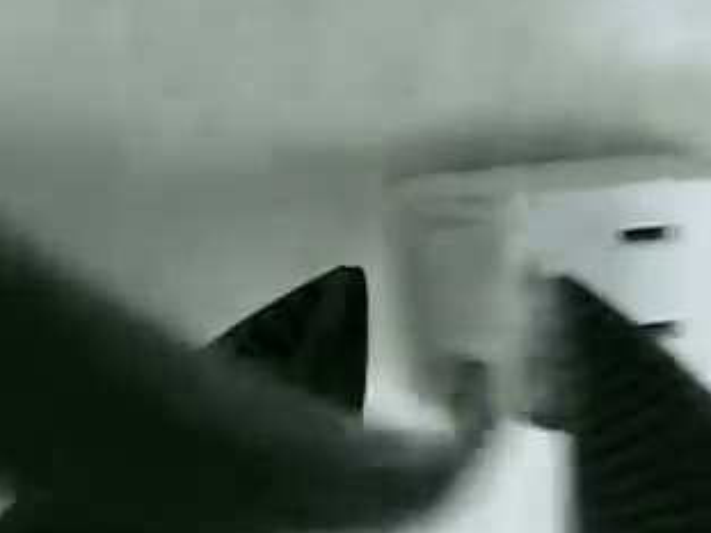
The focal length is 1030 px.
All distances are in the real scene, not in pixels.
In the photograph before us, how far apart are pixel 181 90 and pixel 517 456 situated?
2.86 inches

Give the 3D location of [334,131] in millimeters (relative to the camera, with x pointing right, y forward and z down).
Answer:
(-3, 147, -19)

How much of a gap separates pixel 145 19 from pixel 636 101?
0.071 m

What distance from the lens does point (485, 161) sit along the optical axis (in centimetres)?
14.8

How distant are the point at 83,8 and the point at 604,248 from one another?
0.079 meters

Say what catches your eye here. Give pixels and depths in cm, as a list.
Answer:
- socket [670,261]: 14.0 cm
- white plug [451,239]: 13.6 cm

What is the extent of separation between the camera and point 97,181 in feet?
0.489

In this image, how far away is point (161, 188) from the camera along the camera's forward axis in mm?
149

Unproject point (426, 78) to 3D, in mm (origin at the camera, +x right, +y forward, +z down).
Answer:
(10, 146, -27)

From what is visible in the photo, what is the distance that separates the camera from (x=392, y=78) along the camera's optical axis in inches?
5.73

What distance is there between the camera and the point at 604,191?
0.447 ft

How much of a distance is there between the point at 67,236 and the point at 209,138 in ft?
0.080

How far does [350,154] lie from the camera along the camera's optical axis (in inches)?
5.82

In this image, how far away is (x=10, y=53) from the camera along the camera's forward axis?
14.5cm

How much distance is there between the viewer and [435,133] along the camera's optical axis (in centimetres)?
14.7
